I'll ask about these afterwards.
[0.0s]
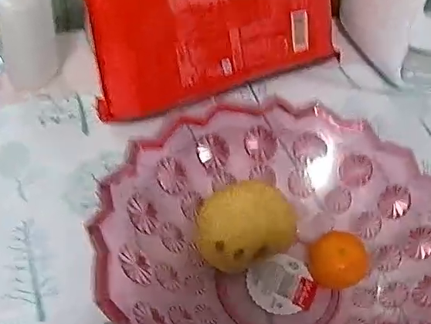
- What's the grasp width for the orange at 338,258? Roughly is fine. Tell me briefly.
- Just about 5 centimeters.
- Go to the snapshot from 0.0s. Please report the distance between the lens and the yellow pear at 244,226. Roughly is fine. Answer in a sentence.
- I'd say 32 centimeters.
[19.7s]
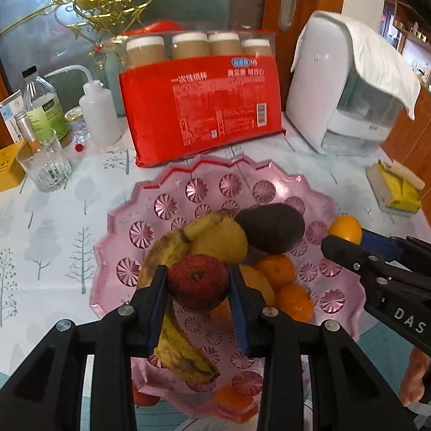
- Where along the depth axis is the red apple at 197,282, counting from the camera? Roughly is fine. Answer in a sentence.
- It's about 10 centimeters away.
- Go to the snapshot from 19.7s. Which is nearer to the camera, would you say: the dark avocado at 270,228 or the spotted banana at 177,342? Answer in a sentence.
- Pretty sure it's the spotted banana.
